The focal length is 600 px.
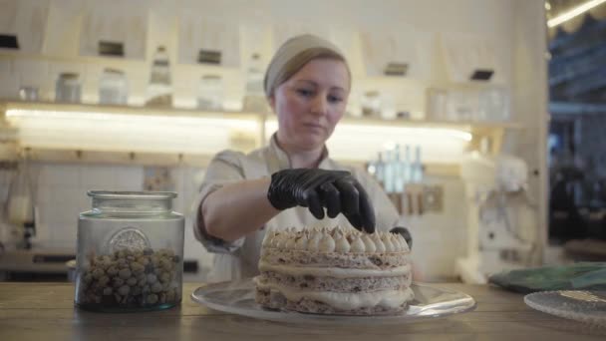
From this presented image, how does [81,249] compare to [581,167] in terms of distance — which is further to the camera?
[581,167]

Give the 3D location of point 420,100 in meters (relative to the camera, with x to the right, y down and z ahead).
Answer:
(0.68, -0.41, 3.49)

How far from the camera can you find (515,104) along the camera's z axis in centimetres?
354

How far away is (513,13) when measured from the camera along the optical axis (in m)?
3.62

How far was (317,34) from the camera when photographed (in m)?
3.27

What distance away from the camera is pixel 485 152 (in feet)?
11.0

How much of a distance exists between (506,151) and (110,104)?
2.19 metres

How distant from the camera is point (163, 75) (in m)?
3.01

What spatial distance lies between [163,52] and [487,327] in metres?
2.51

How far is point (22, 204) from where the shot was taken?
2984mm

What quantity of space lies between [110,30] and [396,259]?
2457mm

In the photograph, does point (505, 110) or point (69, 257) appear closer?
point (69, 257)

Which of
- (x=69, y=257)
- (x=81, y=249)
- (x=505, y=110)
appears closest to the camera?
(x=81, y=249)

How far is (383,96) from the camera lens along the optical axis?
3305mm

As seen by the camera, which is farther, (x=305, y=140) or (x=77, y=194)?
(x=77, y=194)

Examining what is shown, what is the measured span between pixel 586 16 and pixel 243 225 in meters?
2.83

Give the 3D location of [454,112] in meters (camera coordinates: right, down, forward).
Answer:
(0.82, -0.32, 3.28)

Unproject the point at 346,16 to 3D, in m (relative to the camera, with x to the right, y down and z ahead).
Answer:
(0.25, -0.88, 3.43)

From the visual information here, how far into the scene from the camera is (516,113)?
138 inches

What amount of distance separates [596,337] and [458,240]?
2.75m

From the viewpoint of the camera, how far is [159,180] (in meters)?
3.19

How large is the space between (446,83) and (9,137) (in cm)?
240

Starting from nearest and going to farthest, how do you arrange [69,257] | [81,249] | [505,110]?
[81,249] < [69,257] < [505,110]
